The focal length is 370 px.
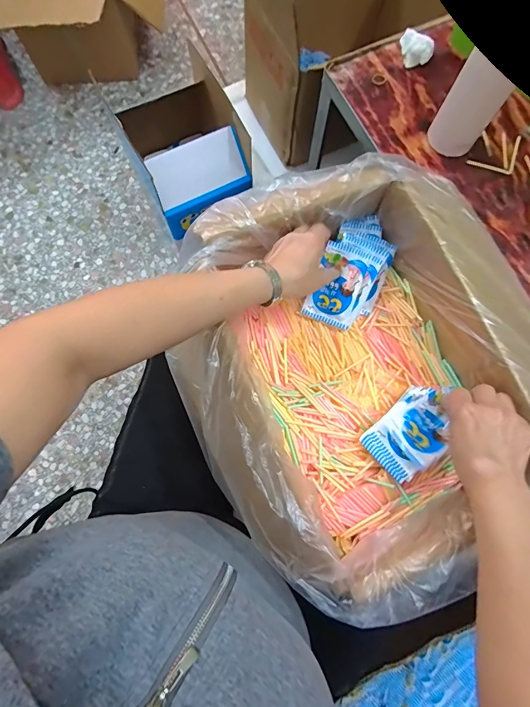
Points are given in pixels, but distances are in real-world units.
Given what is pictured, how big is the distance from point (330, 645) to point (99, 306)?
52.5cm

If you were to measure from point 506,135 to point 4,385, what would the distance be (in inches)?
28.20

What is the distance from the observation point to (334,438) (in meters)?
0.478

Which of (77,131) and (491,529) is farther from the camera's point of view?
(77,131)

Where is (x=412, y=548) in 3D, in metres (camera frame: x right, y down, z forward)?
(0.147, 0.194, 0.369)

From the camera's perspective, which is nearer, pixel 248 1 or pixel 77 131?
pixel 248 1

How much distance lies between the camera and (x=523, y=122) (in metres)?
0.568

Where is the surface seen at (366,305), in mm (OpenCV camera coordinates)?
(149, -70, 543)

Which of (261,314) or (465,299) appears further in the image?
(261,314)

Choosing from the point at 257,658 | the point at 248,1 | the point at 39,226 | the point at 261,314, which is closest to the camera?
the point at 257,658

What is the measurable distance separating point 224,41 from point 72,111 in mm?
625

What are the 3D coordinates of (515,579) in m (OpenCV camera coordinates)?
(0.195, 0.176, 0.287)

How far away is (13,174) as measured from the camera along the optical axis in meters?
1.231

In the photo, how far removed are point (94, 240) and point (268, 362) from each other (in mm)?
973

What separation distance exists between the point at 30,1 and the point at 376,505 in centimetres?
158.3

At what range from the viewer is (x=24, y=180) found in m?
1.230

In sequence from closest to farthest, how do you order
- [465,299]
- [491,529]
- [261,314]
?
[491,529] → [465,299] → [261,314]

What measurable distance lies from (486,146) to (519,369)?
367mm

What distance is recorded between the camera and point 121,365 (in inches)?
12.78

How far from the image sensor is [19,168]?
48.57 inches

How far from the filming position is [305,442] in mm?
472

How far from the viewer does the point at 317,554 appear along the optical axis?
0.313 meters

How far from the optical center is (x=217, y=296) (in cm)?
35.3
